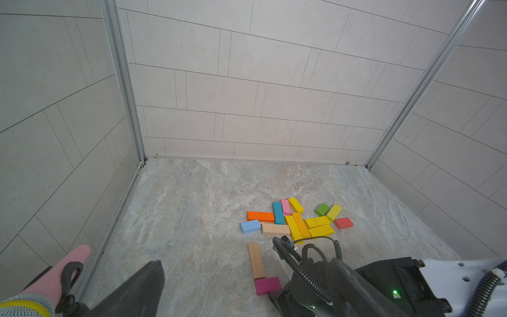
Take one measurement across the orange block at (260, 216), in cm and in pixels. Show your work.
Actual size ≈ 8.7 cm
Edge pixels: (247, 216), (274, 217)
Size in pixels = √((274 − 247)² + (217 − 216)²) = 27 px
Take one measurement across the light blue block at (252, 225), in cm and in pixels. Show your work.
Actual size ≈ 5.8 cm
Edge pixels: (241, 228), (260, 224)
Size in pixels = √((260 − 241)² + (228 − 224)²) = 19 px
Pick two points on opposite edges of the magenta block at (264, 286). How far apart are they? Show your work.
Actual size ≈ 6.1 cm
Edge pixels: (255, 288), (280, 283)
Size in pixels = √((280 − 255)² + (288 − 283)²) = 25 px
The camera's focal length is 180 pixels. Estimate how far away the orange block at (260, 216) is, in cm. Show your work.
Distance from the camera = focal length × actual size / size in pixels = 180 × 8.7 / 27 = 58.0 cm
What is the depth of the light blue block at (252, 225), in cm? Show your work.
Distance from the camera = focal length × actual size / size in pixels = 180 × 5.8 / 19 = 54.9 cm
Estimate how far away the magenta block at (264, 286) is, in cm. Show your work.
Distance from the camera = focal length × actual size / size in pixels = 180 × 6.1 / 25 = 43.9 cm
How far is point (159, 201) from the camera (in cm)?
55.3
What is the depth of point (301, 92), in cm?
71.0
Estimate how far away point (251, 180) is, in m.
0.699
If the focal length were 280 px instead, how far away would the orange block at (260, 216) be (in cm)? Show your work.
Distance from the camera = focal length × actual size / size in pixels = 280 × 8.7 / 27 = 90.2 cm
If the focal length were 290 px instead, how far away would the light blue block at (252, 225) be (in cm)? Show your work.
Distance from the camera = focal length × actual size / size in pixels = 290 × 5.8 / 19 = 88.5 cm
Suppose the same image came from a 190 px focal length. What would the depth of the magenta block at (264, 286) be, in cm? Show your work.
Distance from the camera = focal length × actual size / size in pixels = 190 × 6.1 / 25 = 46.4 cm
